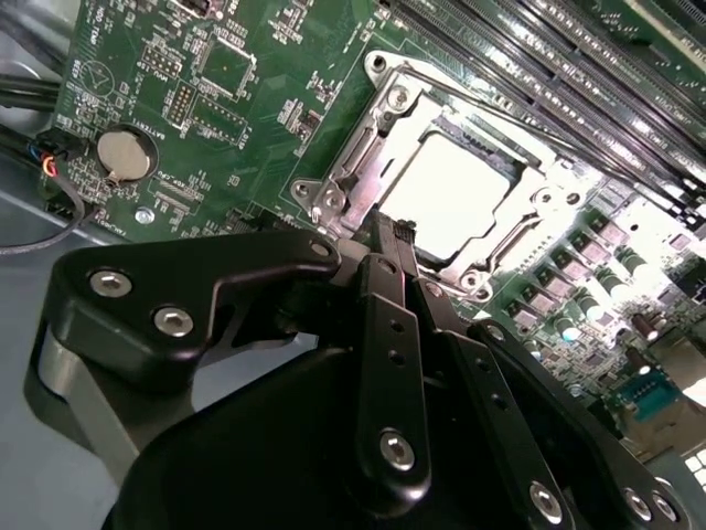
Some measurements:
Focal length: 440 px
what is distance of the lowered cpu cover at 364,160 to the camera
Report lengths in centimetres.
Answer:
16.4 centimetres
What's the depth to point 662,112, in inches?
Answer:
6.1 inches
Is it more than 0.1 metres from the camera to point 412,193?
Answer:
yes
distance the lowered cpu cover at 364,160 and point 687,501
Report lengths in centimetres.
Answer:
20.7 centimetres
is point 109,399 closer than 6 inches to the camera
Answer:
yes
